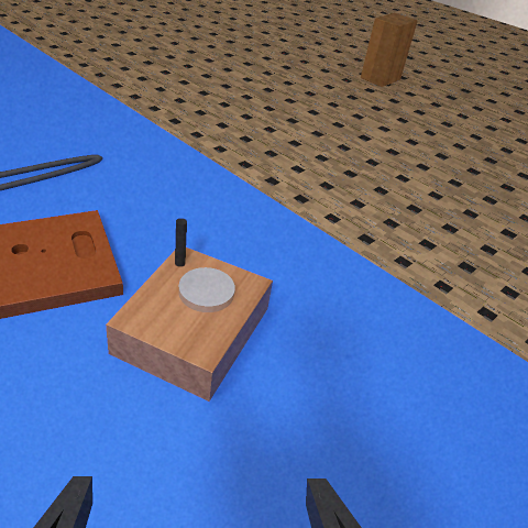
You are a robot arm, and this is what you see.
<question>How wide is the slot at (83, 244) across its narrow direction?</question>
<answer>Roughly 1.7 cm</answer>
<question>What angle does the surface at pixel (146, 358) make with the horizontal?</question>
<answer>Roughly 90°</answer>
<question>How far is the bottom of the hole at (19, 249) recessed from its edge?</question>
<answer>Roughly 0.9 cm</answer>
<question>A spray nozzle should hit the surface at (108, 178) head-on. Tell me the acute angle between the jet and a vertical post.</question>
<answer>Roughly 0°</answer>
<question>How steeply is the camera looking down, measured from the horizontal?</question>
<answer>Roughly 40°</answer>
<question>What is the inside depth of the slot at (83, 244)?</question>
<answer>Roughly 0.5 cm</answer>
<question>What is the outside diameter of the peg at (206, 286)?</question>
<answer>Roughly 4.2 cm</answer>
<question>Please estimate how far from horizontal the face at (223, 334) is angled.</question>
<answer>Roughly 0°</answer>
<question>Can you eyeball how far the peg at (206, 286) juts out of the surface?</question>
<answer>Roughly 0.7 cm</answer>
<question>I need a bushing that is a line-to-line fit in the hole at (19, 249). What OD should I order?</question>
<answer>Roughly 1.4 cm</answer>
